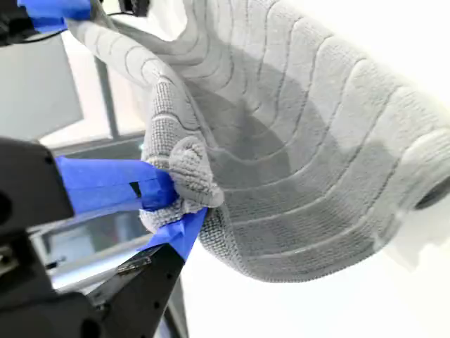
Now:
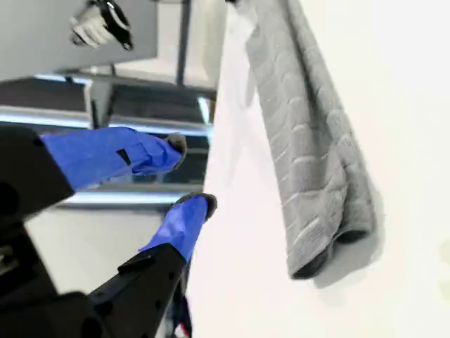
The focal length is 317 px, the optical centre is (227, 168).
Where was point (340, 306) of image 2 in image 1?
[432, 287]
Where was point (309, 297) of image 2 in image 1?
[371, 291]
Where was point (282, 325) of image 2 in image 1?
out of view
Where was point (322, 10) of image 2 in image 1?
out of view
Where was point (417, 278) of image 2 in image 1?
out of view
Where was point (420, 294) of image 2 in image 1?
out of view
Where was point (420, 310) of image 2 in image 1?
out of view
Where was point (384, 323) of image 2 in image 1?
out of view
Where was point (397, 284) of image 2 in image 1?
out of view
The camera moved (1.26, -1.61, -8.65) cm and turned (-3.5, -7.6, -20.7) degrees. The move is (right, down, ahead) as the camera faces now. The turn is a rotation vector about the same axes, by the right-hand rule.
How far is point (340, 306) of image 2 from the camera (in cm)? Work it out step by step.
Same point in image 1: (432, 287)
Lens distortion: small
Without the rotation = (432, 287) rotated by (3.5, 7.6, 20.7) degrees = (431, 351)
Parallax in x = 431 - 340 = 91 px
Pixels from centre = 431 - 227 = 204 px
Depth = (focal length × move right - pixels from centre × move ahead) / parallax = (317 × 1.26 - 204 × (-8.65)) / 91 = (399.42 - (-1764.6)) / 91 = 2164.02 / 91 = 23.8 cm
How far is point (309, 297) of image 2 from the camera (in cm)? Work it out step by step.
Same point in image 1: (371, 291)
Lens distortion: small
Without the rotation = (371, 291) rotated by (3.5, 7.6, 20.7) degrees = (367, 328)
Parallax in x = 367 - 309 = 58 px
Pixels from centre = 367 - 227 = 140 px
Depth = (focal length × move right - pixels from centre × move ahead) / parallax = (317 × 1.26 - 140 × (-8.65)) / 58 = (399.42 - (-1211)) / 58 = 1610.42 / 58 = 27.8 cm
